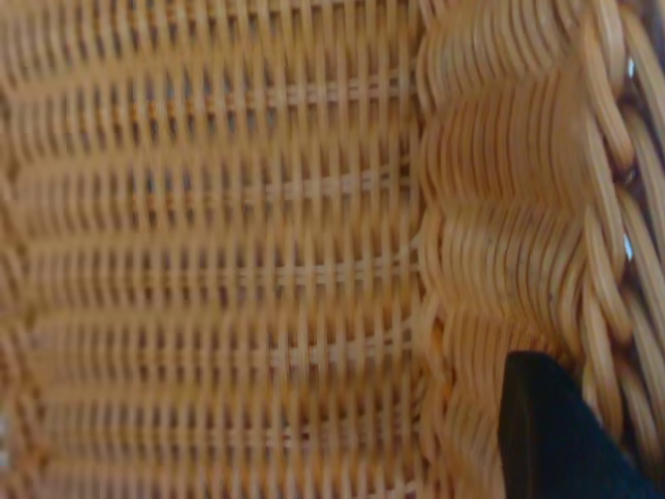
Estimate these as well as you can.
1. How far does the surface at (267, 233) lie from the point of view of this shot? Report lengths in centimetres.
From the lens, the surface at (267, 233) is about 18.7 cm away.
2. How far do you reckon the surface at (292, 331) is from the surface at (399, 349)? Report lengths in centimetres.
The direct distance between the surface at (292, 331) and the surface at (399, 349) works out to 3.2 cm.
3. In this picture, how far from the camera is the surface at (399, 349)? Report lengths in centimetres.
From where the picture was taken, the surface at (399, 349) is about 18.6 cm away.
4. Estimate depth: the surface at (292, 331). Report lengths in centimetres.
From the lens, the surface at (292, 331) is about 19.1 cm away.
